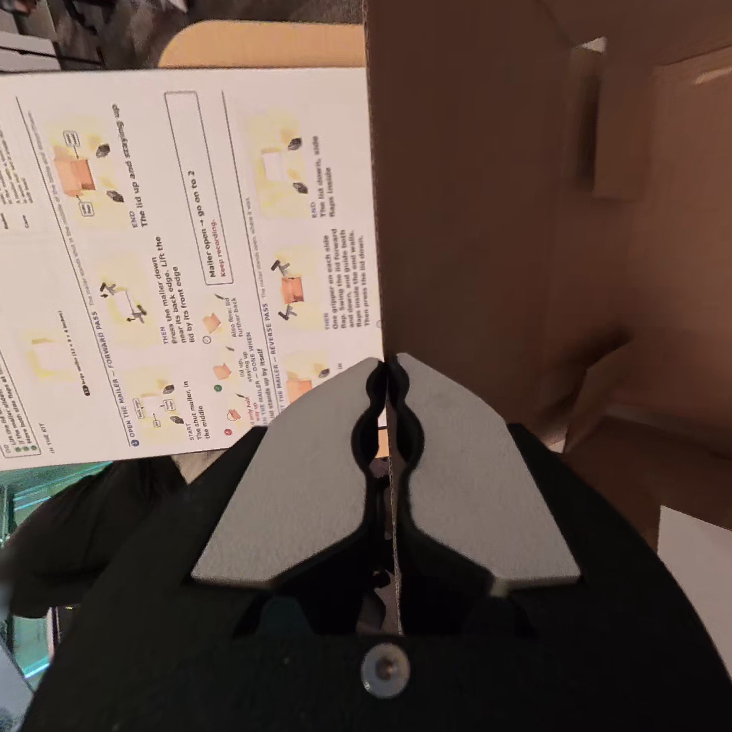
[request] depth check: the spot at pixel column 96, row 52 vs the spot at pixel column 315, row 118, which is farther
[reply] the spot at pixel column 96, row 52
[request] What's the spatial distance between the spot at pixel column 315, row 118 and the spot at pixel column 492, row 371?
[reply] 22.8 cm
[request] Need depth of the spot at pixel column 592, row 543 from the camera.
[reply] 6.4 cm
[request] From the camera's point of view, which is nearer: the spot at pixel column 206, row 321 or the spot at pixel column 492, row 371?
[reply] the spot at pixel column 492, row 371
[request] How much distance separates the camera from the spot at pixel column 15, row 241?
[reply] 31.9 cm
[request] What's the range from the camera to the spot at pixel column 292, row 236?
[reply] 32.7 cm
